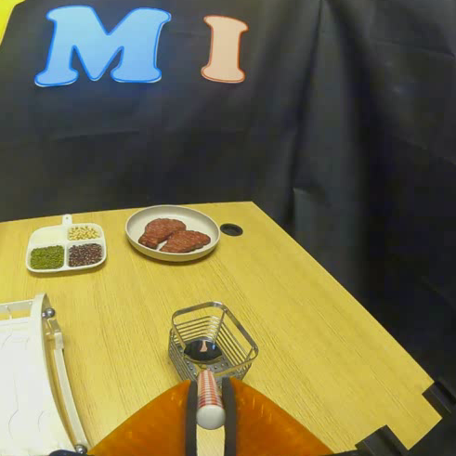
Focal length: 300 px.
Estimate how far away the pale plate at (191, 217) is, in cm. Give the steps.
True span ≈ 20.3 cm
Edges: (126, 233), (219, 233)
Span in the image = 219 - 126 = 93 px
Depth = focal length × true span / span in the image = 300 × 20.3 / 93 = 65.5 cm
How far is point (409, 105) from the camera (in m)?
0.614
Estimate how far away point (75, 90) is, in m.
0.606
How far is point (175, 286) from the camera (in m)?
0.532
